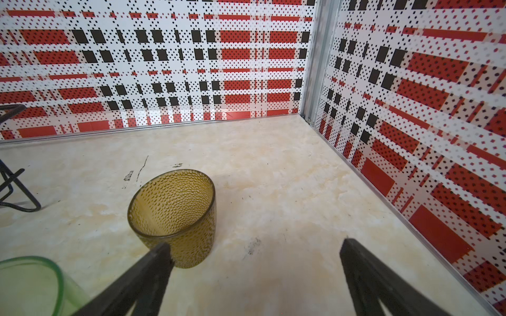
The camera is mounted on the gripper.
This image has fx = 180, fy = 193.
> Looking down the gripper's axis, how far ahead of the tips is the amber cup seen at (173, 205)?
9.5 centimeters forward.
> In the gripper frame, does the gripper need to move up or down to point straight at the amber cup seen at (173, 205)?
It's down.
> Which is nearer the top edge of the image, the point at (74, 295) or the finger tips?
The finger tips are closer to the top edge than the point at (74, 295).
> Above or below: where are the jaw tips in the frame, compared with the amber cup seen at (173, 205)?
The jaw tips appear below the amber cup seen at (173, 205) in the frame.
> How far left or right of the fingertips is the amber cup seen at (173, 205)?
Something like 9.3 centimeters left.
